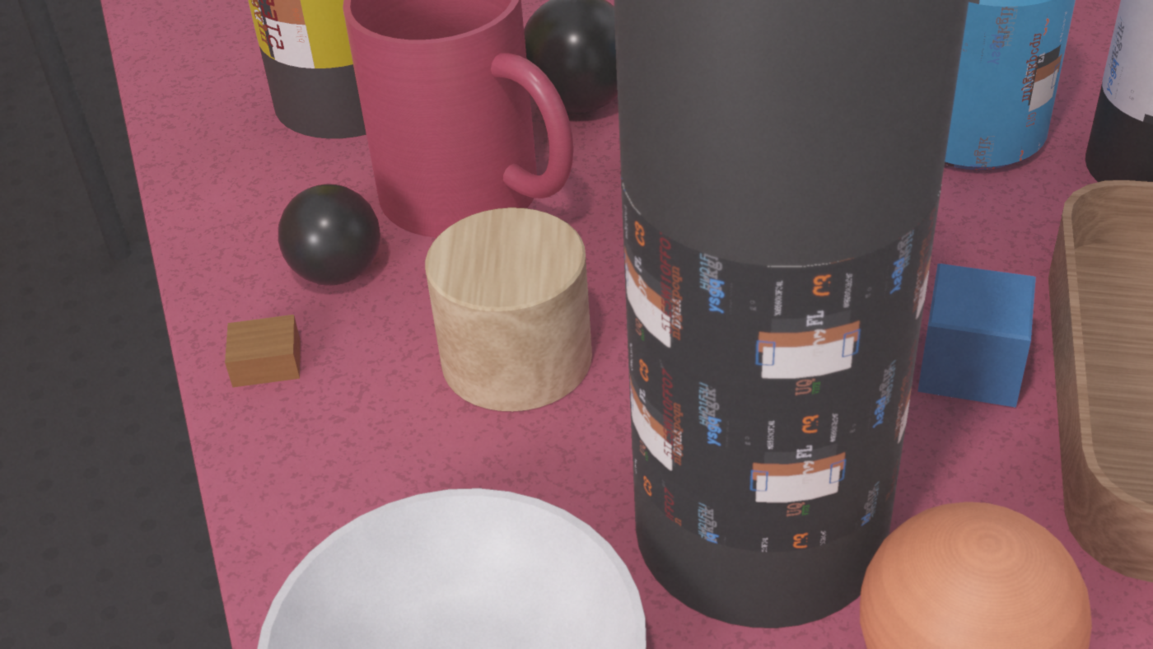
I'm checking: the cube at x=977, y=334 further than 80 cm from the camera? (yes/no)
=> No.
Is the block at x=263, y=351 further away from the camera than the ball at x=576, y=51? (yes/no)
=> No.
The spot at x=828, y=506 — depth?
=> 42.2 cm.
Determine whether the spot at x=981, y=140 is positioned farther from the camera than the spot at x=1043, y=465. (yes/no)
=> Yes.
In three-dimensional space, how far apart are the block at x=263, y=351 and the spot at x=828, y=506?
=> 24.3 cm.
Need depth of the spot at x=398, y=332 from the camera.
=> 57.7 cm.
I want to know how far the spot at x=1018, y=21 is from the camera.
=> 57.9 cm.
